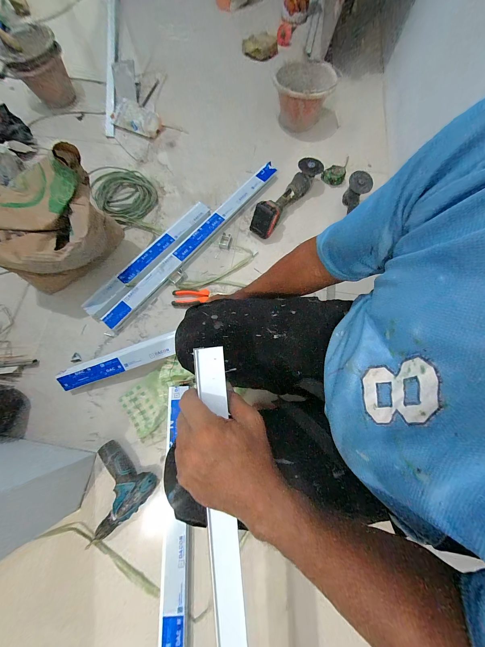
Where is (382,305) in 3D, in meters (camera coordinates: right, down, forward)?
(0.155, -0.020, 0.253)

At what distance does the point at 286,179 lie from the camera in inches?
38.65

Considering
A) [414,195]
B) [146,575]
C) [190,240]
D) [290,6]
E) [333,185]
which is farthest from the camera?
[290,6]

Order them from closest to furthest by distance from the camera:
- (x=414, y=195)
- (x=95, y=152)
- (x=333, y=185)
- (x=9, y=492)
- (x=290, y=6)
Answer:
(x=414, y=195) < (x=9, y=492) < (x=333, y=185) < (x=95, y=152) < (x=290, y=6)

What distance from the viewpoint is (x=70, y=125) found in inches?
40.54

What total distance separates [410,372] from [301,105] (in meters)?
1.191

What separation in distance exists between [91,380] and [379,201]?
81.9cm

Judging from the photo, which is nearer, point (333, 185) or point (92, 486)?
point (92, 486)

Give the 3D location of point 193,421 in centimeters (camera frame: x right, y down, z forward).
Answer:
(-5.2, 10.4, 24.2)

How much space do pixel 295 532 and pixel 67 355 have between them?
83.2 cm

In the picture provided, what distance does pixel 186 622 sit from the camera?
1.810ft

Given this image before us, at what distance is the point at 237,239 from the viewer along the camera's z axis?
0.882m

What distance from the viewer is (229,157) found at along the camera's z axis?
120.0 cm

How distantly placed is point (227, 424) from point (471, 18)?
5.048ft

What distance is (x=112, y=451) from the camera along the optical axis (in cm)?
63.9

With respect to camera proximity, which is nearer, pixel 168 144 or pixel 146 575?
pixel 146 575

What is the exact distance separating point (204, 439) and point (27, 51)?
67.78 inches

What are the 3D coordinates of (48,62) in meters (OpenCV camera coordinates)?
(-0.811, -1.092, 0.949)

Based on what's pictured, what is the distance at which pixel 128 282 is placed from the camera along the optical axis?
2.614ft

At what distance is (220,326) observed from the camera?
1.244ft

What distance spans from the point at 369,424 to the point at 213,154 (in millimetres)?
1377

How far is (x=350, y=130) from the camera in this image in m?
1.059

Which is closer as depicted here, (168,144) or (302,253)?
(302,253)
